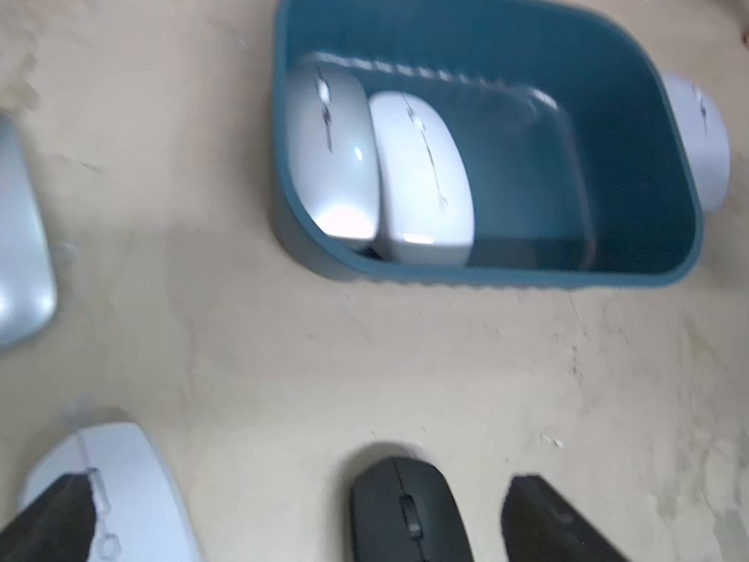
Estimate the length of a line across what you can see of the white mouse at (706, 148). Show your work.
True size ≈ 8.8 cm
Opposite edges: (685, 80), (723, 200)
Size in the image = √((723 − 685)² + (200 − 80)²) = 126 px
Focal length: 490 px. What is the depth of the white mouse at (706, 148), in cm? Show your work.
Depth = focal length × true size ÷ size in the image = 490 × 8.8 ÷ 126 = 34.2 cm
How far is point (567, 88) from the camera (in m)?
0.331
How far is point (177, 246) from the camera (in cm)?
24.5
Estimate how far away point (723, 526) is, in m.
0.288
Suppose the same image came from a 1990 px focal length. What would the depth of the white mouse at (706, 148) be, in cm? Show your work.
Depth = focal length × true size ÷ size in the image = 1990 × 8.8 ÷ 126 = 139.0 cm
